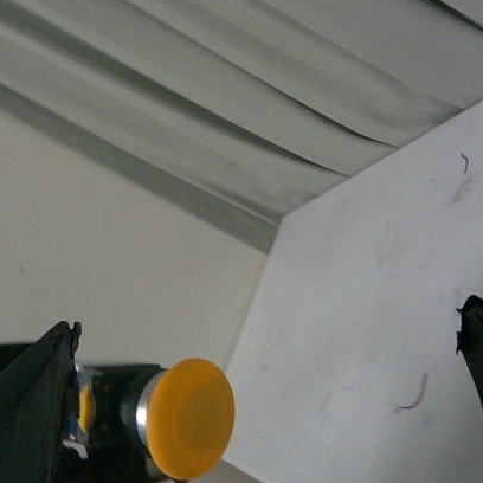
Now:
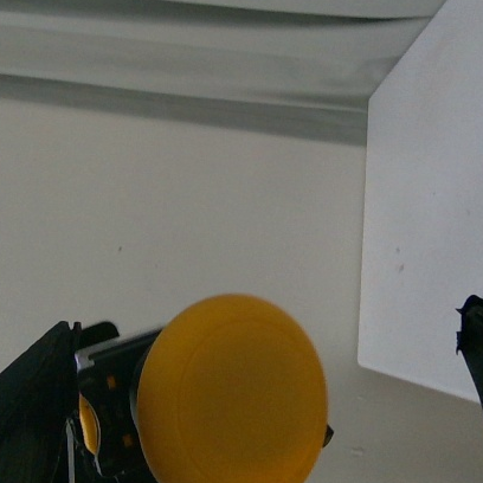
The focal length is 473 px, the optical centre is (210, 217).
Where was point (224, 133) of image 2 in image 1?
[155, 200]
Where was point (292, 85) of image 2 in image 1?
[227, 183]
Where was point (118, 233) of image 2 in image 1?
[27, 255]
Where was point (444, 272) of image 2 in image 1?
[296, 382]
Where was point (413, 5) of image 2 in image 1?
[338, 163]
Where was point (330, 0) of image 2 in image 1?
[280, 135]
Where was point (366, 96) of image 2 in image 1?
[282, 214]
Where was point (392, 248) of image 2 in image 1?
[262, 348]
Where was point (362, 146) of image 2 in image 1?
[266, 253]
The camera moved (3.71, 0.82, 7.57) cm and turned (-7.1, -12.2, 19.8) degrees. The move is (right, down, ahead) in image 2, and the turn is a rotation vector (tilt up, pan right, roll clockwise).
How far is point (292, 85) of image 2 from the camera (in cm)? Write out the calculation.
Match in image 1: (227, 183)
Lens distortion: small
With the camera's turn undone = (227, 183) rotated by (7.1, 12.2, -19.8) degrees = (306, 101)
Shift in y = 101 − 85 = 16 px
Pixels from centre = 101 − 217 = -116 px
Depth = (focal length × move down − pixels from centre × move ahead) / shift = (473 × 0.82 − (-116) × 7.57) / 16 = (387.86 − (-878.12)) / 16 = 1265.98 / 16 = 79.1 cm
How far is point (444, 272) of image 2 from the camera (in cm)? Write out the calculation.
Match in image 1: (296, 382)
Lens distortion: small
With the camera's turn undone = (296, 382) rotated by (7.1, 12.2, -19.8) degrees = (444, 272)
Shift in x = 444 − 444 = 0 px, too small to triangulate
Estimated depth ≈ 54.3 cm
